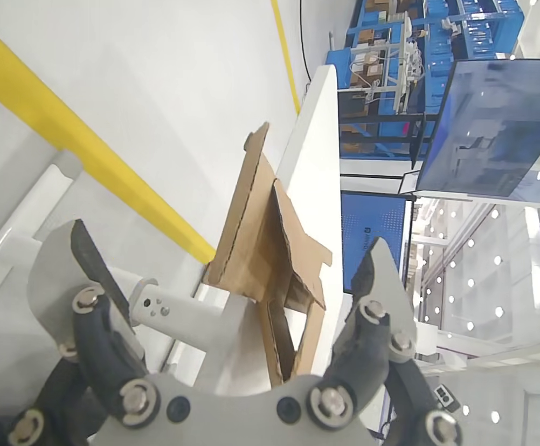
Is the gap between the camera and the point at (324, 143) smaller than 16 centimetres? no
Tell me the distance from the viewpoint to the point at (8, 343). about 45.3 centimetres
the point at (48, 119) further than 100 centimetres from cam no
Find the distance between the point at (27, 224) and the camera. about 47.3 centimetres
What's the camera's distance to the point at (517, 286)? about 440.4 centimetres
